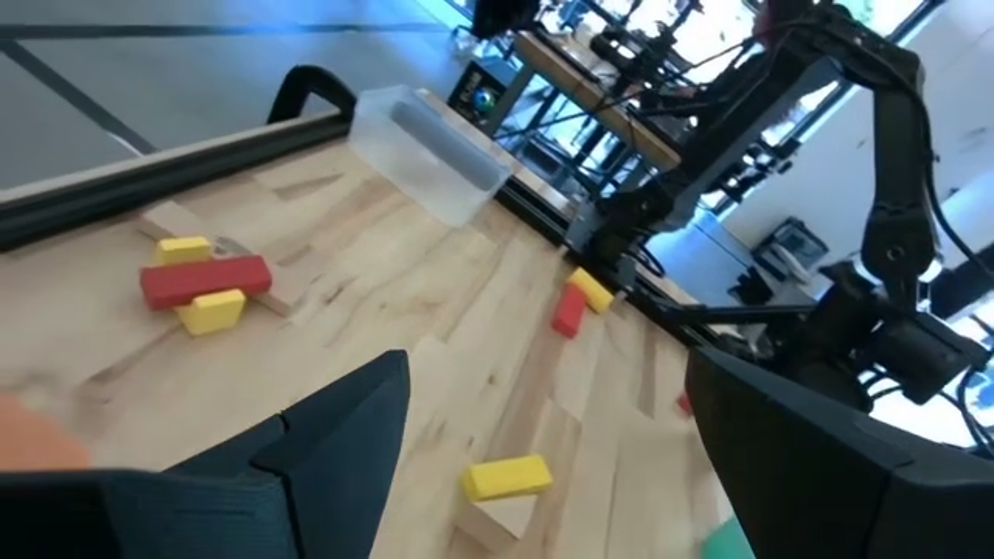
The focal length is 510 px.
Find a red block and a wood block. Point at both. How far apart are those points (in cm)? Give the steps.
Red block: pixel (180, 281), depth ≈ 32.1 cm
Wood block: pixel (494, 520), depth ≈ 32.9 cm
Difference in the image plane ≈ 25.6 cm
Depth difference = 32.9 - 32.1 = 0.8 cm
Total distance = sqrt(difference in the image plane^2 + depth difference^2) = sqrt(25.6^2 + 0.8^2) = 25.6 cm
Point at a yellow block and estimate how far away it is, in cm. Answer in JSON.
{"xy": [519, 475], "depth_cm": 38.3}
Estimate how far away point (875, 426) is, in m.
0.069
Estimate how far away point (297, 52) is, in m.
2.705
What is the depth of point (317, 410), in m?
0.075
